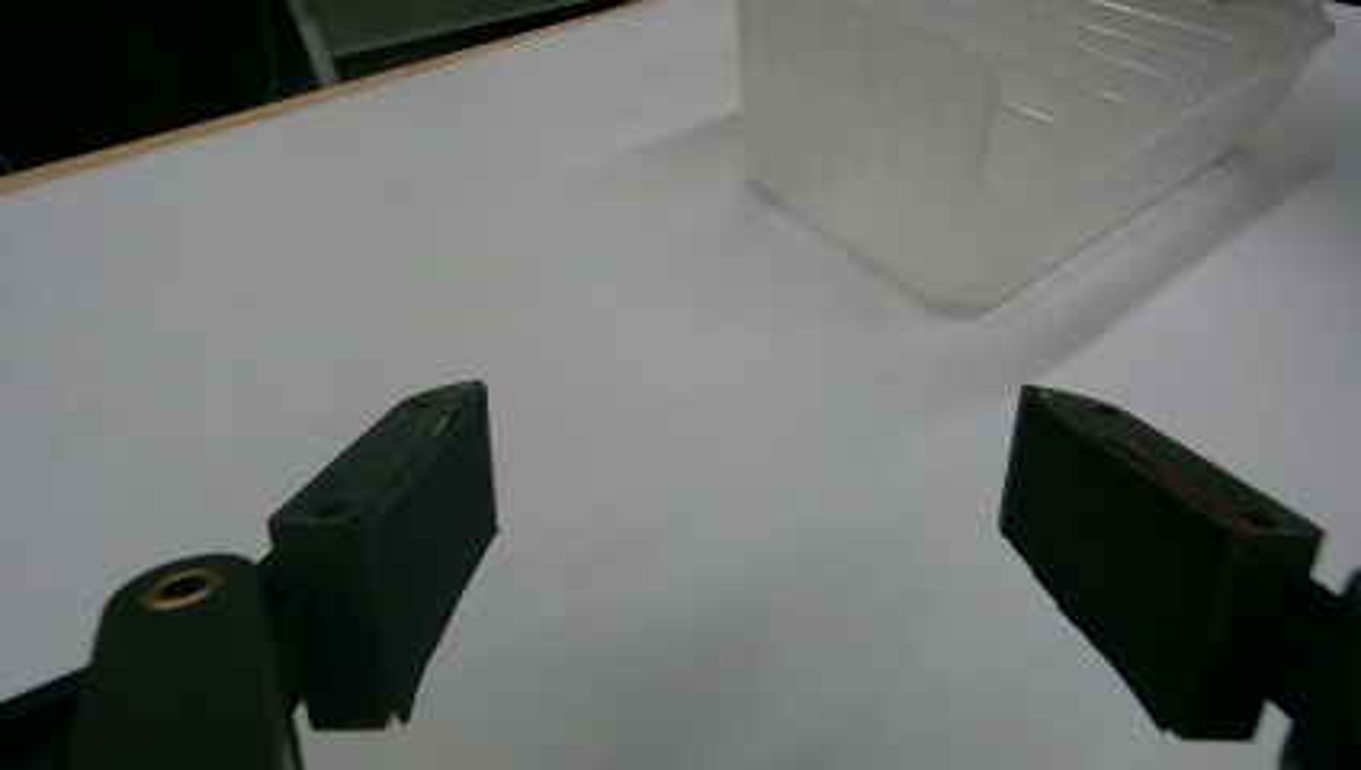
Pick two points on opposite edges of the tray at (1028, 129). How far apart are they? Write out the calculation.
Real size ≈ 20.3 cm
Edges: (746, 154), (1221, 154)
Size in the image = 1221 − 746 = 475 px
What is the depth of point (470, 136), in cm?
34.8
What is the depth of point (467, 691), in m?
0.166
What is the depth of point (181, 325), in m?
0.258
